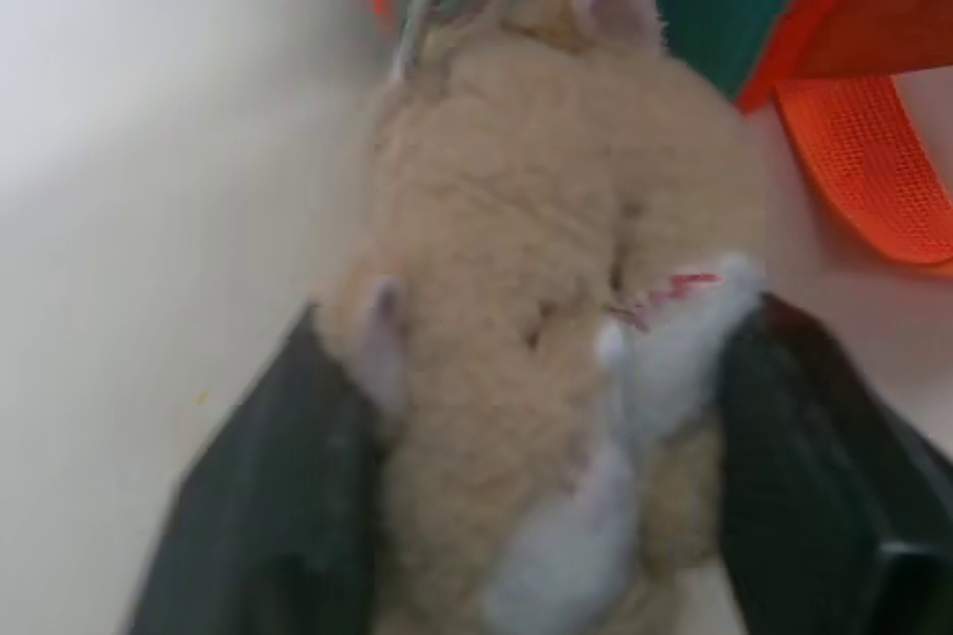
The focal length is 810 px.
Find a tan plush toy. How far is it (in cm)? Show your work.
Pixel: (544, 367)
Opposite edges: (323, 293), (720, 365)
Apparent size = sqrt((720 - 323)**2 + (365 - 293)**2) = 403 px
Actual size ~ 3.9 cm
Depth = focal length * actual size / apparent size = 810 * 3.9 / 403 = 7.8 cm
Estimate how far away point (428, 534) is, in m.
0.07
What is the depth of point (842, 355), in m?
0.07
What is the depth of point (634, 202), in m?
0.08
